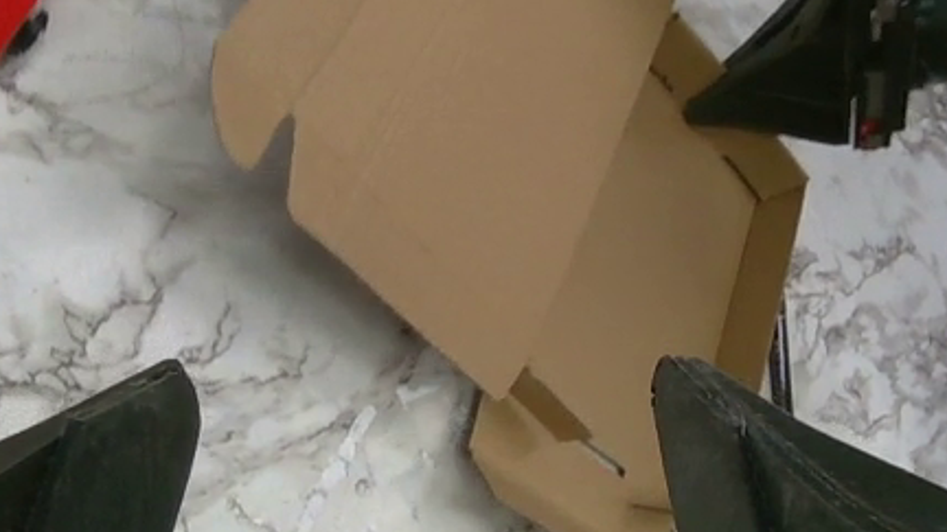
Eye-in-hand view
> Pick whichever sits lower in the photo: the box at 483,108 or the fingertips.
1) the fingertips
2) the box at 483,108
1
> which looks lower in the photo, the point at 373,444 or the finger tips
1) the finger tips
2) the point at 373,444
2
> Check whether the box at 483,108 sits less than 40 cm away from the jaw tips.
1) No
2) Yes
2
